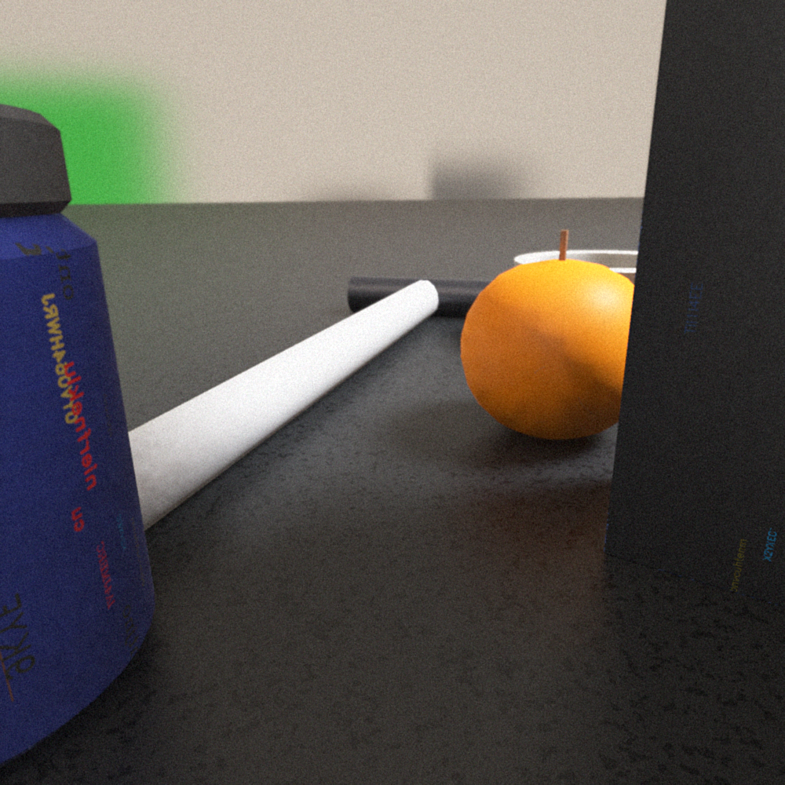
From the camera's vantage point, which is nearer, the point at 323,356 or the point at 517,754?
the point at 517,754

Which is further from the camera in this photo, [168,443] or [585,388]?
[585,388]

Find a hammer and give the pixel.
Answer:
(282, 388)

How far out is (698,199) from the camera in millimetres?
120

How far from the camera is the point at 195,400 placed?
0.19 meters

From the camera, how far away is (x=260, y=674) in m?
0.12

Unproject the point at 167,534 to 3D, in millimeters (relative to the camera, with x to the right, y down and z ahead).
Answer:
(-61, 38, 164)

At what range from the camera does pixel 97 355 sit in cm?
10.1

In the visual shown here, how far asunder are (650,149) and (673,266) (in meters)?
0.02

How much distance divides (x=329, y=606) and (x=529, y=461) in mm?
95

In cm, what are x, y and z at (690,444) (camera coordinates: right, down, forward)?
(6.5, 1.1, 13.3)

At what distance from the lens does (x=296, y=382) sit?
0.23m

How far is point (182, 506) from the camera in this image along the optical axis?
0.585 ft

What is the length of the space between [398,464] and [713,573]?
9.8 cm

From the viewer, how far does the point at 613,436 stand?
224 millimetres

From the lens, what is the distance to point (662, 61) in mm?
117

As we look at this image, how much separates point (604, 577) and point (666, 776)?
52 millimetres

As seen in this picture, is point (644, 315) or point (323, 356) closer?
point (644, 315)
